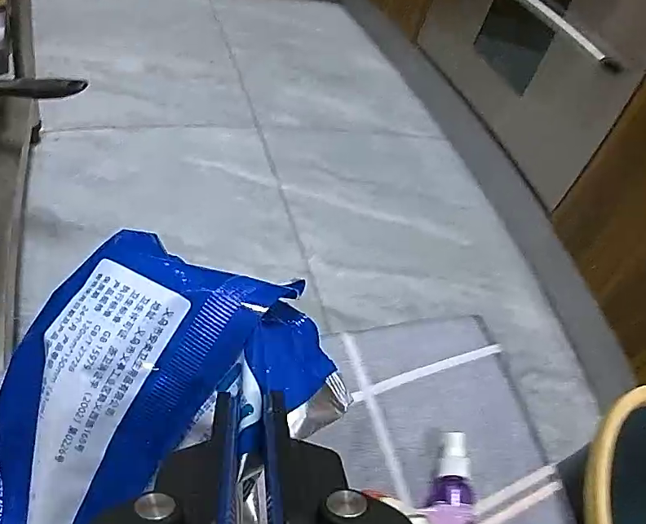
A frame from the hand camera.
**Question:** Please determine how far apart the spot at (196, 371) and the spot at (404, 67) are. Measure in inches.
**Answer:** 49.6 inches

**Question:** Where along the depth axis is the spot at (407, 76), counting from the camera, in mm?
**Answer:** 1225 millimeters

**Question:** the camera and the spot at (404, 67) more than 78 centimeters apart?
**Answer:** yes

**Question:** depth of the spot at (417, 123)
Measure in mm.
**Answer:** 1109 millimeters

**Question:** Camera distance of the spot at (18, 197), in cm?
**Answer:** 54.2 centimeters

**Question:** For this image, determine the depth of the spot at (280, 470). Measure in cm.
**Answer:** 8.4 centimeters

